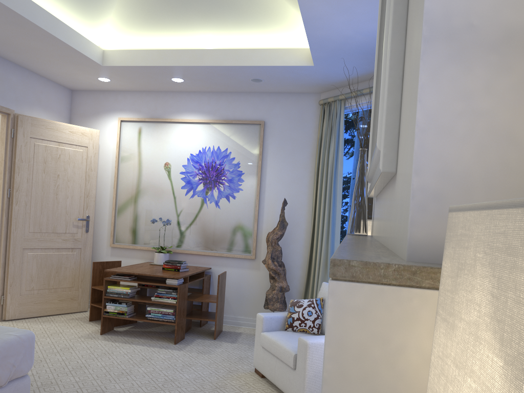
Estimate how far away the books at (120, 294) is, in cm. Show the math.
Edge pixels: (105, 293), (135, 294)
True span ≈ 27.7 cm
Span in the image = √((135 − 105)² + (294 − 293)²) = 30 px
Focal length ≈ 450 px
Distance from the camera = focal length × true span ÷ span in the image = 450 × 27.7 ÷ 30 = 415.5 cm
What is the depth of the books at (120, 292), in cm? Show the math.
Edge pixels: (106, 291), (136, 293)
True span ≈ 27.3 cm
Span in the image = √((136 − 106)² + (293 − 291)²) = 30 px
Distance from the camera = focal length × true span ÷ span in the image = 450 × 27.3 ÷ 30 = 409.5 cm
